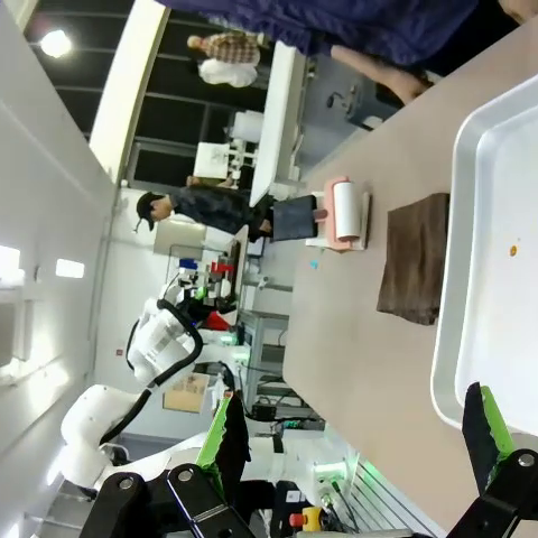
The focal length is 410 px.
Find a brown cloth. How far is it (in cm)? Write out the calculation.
Location: (409, 294)
Endpoints: (406, 319), (421, 201)
Span in pixels = √((421 - 406)² + (319 - 201)²) = 119 px
Physical span ≈ 16.7 cm
Distance from the camera = focal length · physical span / span in pixels = 410 · 16.7 / 119 = 57.5 cm
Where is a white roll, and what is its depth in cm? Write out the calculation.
Location: (348, 223)
Endpoints: (344, 182), (348, 240)
Span in pixels = √((348 - 344)² + (240 - 182)²) = 58 px
Physical span ≈ 10.4 cm
Distance from the camera = focal length · physical span / span in pixels = 410 · 10.4 / 58 = 73.5 cm
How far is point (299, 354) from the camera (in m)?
1.022
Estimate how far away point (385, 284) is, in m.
0.616
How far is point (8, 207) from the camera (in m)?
2.514
